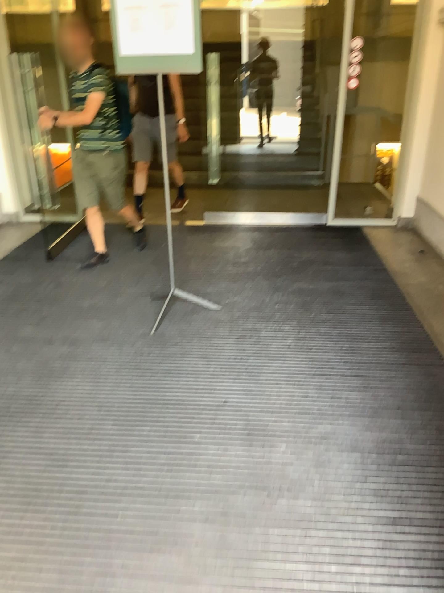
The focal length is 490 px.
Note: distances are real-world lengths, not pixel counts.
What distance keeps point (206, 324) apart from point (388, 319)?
1.13 meters

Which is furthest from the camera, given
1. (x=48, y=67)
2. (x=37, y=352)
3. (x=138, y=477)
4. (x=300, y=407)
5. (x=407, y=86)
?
(x=407, y=86)

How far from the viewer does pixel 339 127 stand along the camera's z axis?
4637 millimetres

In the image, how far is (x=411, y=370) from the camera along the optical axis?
255 centimetres

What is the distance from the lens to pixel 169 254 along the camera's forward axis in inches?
125

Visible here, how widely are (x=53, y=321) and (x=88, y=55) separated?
1869 millimetres

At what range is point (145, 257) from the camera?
4.09 metres

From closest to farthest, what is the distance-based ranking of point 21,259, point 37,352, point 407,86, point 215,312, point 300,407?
point 300,407
point 37,352
point 215,312
point 21,259
point 407,86

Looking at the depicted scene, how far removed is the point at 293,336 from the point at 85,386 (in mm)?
1200

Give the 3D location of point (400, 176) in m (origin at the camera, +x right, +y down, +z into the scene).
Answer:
(1.72, -1.09, 4.73)

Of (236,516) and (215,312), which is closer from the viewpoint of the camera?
(236,516)

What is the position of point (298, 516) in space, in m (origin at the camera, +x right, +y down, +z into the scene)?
(0.27, 0.79, 1.73)

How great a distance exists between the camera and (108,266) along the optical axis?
392 centimetres

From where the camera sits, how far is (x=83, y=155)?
12.4 feet

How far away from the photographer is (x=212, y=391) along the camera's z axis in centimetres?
241

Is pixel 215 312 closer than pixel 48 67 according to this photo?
Yes

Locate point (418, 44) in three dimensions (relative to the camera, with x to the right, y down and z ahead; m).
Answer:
(1.70, -2.12, 4.26)

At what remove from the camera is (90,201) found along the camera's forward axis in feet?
12.7

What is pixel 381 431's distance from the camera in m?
2.13

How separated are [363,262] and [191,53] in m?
2.16

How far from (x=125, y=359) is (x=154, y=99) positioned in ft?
9.91

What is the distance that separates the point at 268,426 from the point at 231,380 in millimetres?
392

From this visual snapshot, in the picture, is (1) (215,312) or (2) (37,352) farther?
(1) (215,312)
